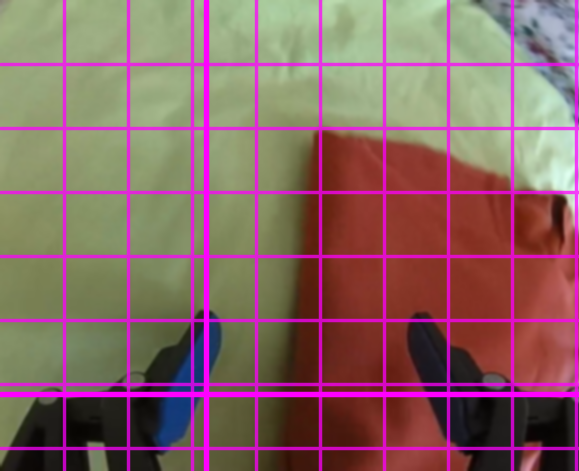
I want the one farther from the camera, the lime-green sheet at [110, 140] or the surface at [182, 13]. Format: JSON {"answer": "surface at [182, 13]"}
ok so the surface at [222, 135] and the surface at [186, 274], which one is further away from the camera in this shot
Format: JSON {"answer": "surface at [222, 135]"}
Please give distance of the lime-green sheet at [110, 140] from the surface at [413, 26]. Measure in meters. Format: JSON {"answer_m": 0.247}
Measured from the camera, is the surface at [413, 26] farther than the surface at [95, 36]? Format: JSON {"answer": true}
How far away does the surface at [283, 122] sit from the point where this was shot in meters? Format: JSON {"answer_m": 0.177}
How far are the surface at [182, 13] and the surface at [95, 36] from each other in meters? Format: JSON {"answer_m": 0.057}
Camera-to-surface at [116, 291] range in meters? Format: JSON {"answer_m": 0.118}
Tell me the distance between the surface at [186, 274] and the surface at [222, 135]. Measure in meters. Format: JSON {"answer_m": 0.073}
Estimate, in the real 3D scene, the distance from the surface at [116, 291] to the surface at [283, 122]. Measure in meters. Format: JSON {"answer_m": 0.125}
